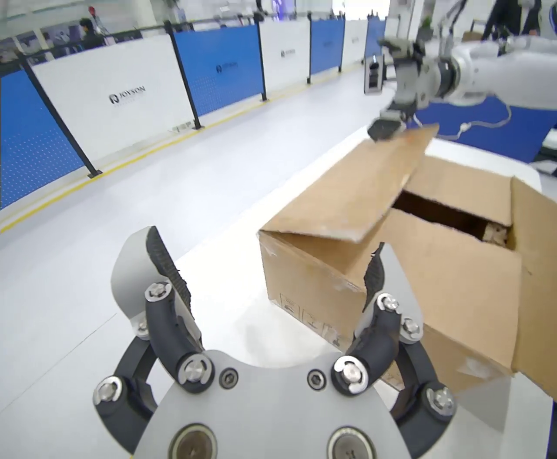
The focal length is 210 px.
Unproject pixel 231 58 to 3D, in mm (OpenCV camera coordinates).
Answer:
(-545, -2465, 2814)

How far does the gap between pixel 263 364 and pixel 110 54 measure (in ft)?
9.505

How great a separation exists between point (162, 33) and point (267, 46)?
1.754 m

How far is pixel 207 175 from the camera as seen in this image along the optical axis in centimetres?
196.2

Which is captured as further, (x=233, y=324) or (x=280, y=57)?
(x=280, y=57)

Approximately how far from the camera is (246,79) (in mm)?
3130

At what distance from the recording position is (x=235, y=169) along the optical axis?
1.995m

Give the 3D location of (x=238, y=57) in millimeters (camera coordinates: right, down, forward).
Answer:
(-459, -2541, 2888)

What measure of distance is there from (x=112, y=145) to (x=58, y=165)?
1.727 ft

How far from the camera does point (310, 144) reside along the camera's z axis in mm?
2261

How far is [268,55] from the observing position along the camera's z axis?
10.716ft

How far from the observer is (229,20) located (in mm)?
2655

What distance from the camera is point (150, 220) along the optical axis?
5.151 feet

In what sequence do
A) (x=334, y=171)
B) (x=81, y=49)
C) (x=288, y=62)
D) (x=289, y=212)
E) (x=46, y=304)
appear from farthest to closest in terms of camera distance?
(x=288, y=62)
(x=81, y=49)
(x=46, y=304)
(x=334, y=171)
(x=289, y=212)

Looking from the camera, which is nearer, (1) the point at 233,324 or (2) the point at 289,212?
(2) the point at 289,212

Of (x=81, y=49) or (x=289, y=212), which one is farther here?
(x=81, y=49)

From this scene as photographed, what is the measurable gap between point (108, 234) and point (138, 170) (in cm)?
95.4

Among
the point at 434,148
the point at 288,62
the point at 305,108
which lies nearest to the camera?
the point at 434,148

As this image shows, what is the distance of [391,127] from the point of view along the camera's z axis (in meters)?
0.338

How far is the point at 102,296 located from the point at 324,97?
3981mm

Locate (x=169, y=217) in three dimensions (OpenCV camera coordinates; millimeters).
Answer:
(-763, -119, 1567)

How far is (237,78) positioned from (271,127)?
43.32 inches

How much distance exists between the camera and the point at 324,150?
2147 mm
